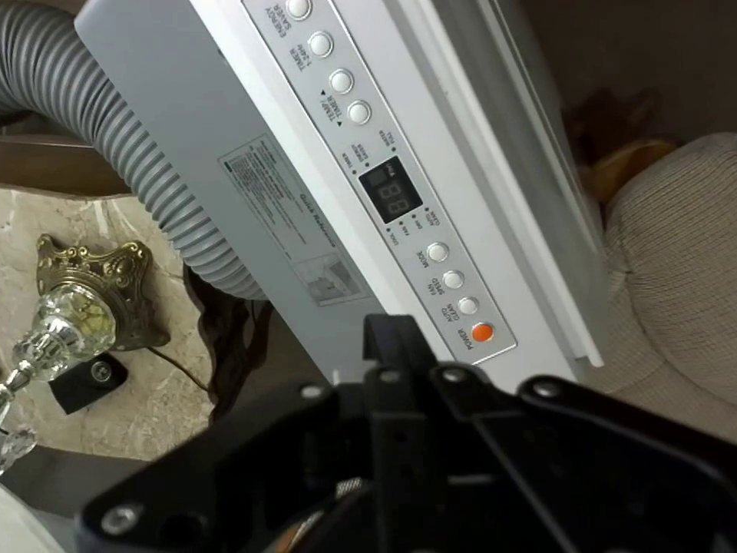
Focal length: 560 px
To grasp the display @ column 395, row 198, the gripper must open about 0.03 metres.
